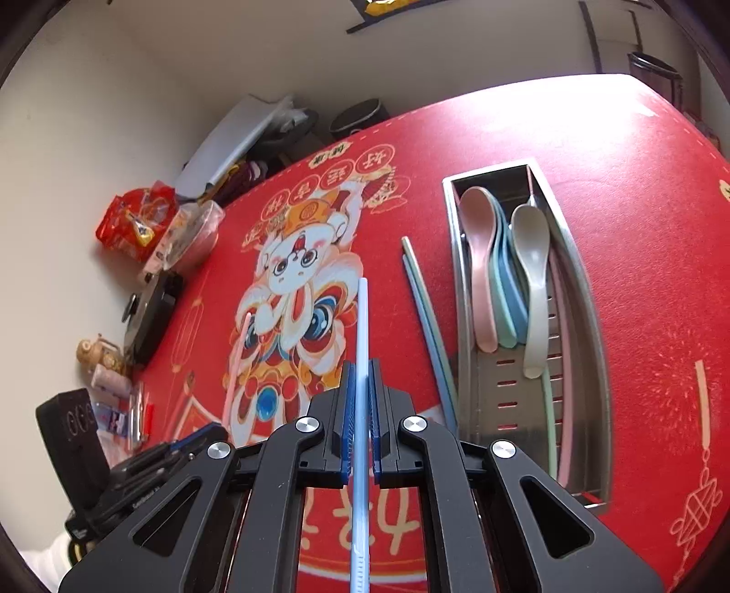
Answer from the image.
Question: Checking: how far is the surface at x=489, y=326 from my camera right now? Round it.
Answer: approx. 19 centimetres

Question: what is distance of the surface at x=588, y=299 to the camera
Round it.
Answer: approx. 13 centimetres

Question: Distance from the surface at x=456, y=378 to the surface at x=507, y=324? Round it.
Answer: approx. 6 centimetres

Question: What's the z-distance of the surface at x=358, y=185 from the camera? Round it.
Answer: approx. 39 centimetres

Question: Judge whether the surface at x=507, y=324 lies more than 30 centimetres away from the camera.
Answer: no

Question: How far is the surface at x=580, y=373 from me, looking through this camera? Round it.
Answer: approx. 15 centimetres

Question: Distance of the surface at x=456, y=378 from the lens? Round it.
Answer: approx. 20 centimetres

